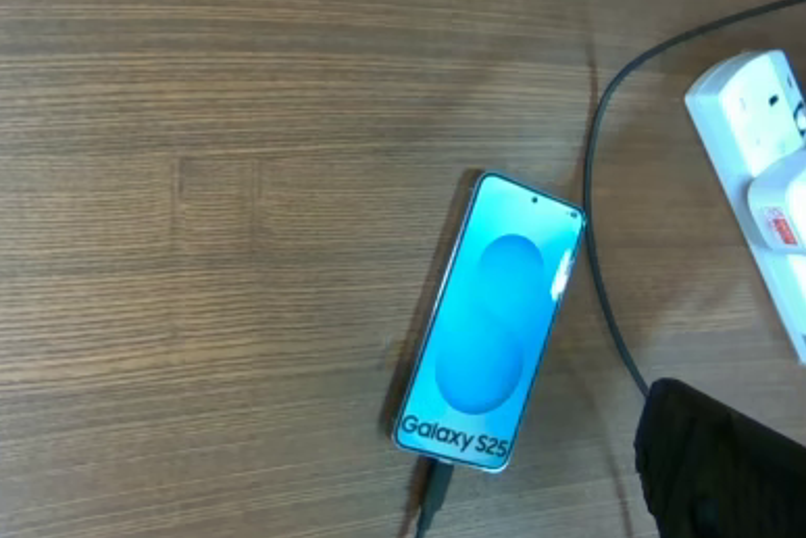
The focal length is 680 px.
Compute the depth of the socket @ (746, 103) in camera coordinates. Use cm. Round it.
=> roughly 38cm
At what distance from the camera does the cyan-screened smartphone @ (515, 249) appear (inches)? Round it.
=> roughly 14in
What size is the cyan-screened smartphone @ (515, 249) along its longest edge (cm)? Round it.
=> roughly 14cm
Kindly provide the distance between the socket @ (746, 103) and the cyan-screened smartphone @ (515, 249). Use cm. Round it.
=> roughly 16cm
